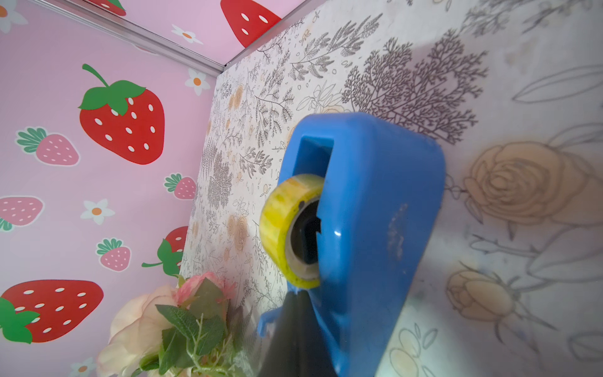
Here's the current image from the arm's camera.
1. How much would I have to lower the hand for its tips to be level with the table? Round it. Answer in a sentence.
The tool tip's height over the table is 4 centimetres.
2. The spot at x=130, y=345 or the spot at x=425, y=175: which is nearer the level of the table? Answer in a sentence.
The one that's lower is the spot at x=425, y=175.
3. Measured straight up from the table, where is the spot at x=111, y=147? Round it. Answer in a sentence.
The spot at x=111, y=147 is 19 centimetres above the table.
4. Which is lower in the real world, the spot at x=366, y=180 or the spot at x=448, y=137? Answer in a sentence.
The one that's lower is the spot at x=448, y=137.
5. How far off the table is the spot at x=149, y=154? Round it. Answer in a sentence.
Measured up from the table, the spot at x=149, y=154 is at 12 centimetres.
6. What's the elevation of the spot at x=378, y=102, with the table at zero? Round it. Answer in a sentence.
Measured up from the table, the spot at x=378, y=102 is at 0 centimetres.
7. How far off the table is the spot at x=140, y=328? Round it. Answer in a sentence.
Relative to the table, the height of the spot at x=140, y=328 is 9 centimetres.
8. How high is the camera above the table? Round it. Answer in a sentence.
The camera is 10 centimetres above the table.
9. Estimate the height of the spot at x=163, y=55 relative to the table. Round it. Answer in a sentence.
Relative to the table, the height of the spot at x=163, y=55 is 12 centimetres.
